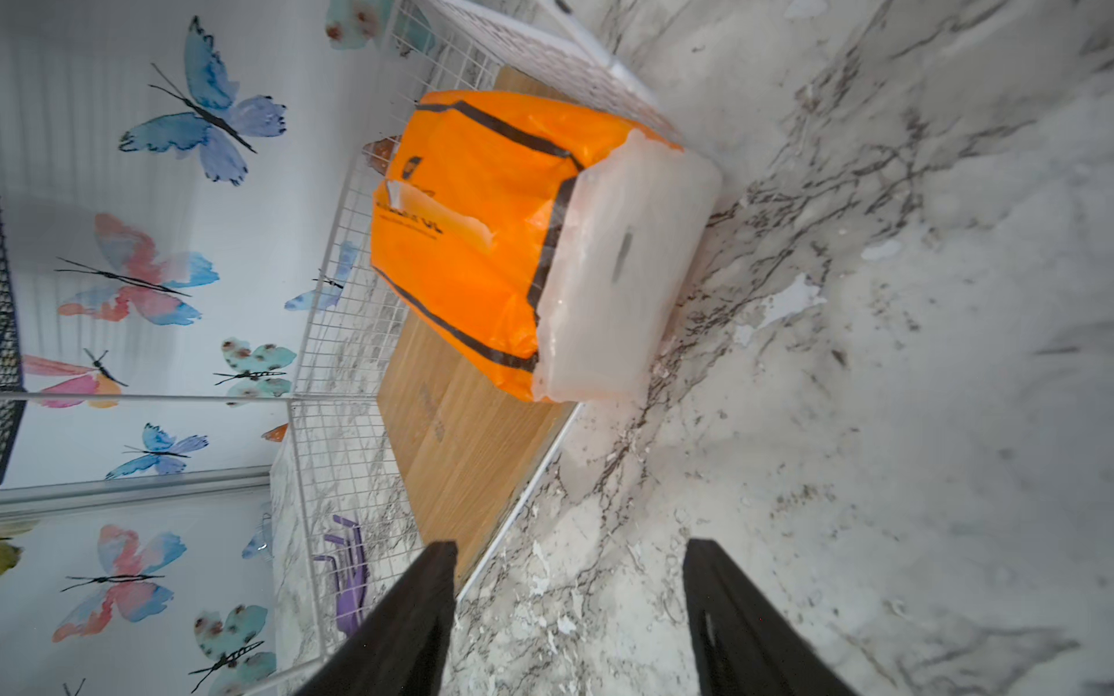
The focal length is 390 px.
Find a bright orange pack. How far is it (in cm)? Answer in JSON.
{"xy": [493, 155], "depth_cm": 13.6}
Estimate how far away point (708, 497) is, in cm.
15.6
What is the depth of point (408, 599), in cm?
7.3
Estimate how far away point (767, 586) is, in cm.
13.8
